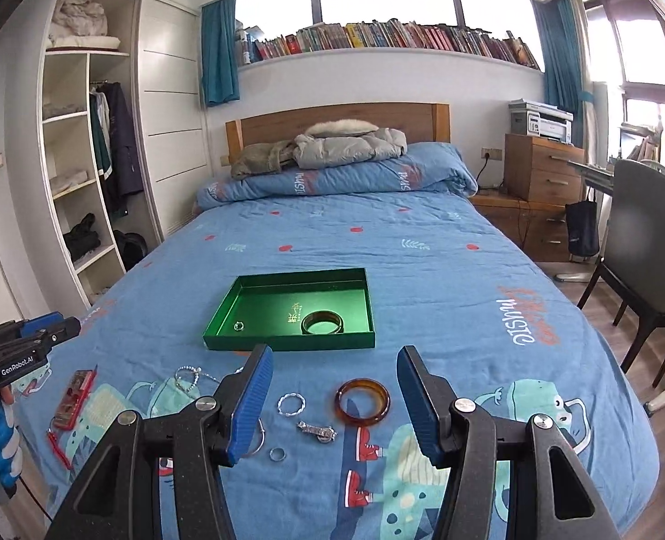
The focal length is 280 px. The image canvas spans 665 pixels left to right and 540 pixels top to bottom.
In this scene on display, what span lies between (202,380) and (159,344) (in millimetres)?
161

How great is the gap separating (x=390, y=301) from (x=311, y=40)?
193.6 cm

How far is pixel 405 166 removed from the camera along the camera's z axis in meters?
1.353

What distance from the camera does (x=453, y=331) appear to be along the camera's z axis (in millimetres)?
452

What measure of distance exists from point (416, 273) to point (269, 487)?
0.546 meters

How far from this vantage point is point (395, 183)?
1.363 meters

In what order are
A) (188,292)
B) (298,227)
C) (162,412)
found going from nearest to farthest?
(162,412) < (188,292) < (298,227)

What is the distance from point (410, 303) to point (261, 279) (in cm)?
33.5

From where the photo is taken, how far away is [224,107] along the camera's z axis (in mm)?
1735

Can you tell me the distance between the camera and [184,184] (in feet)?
5.464

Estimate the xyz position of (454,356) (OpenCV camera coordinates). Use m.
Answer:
(0.195, 0.137, 0.400)

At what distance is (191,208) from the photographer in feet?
5.742

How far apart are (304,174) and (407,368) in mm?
1426

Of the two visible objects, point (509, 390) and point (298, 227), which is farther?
point (298, 227)

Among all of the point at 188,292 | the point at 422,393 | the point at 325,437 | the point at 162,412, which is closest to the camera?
the point at 422,393

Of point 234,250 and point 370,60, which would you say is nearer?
point 234,250

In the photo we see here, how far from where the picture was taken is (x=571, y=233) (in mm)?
1248

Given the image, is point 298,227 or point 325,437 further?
point 298,227

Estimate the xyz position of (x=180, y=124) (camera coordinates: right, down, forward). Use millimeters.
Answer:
(-1045, -1004, 1524)

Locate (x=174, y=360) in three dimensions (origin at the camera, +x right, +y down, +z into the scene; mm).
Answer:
(-291, 165, 437)

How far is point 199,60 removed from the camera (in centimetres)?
154.2

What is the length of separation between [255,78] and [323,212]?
134.6cm

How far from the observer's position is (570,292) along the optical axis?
49.85 inches
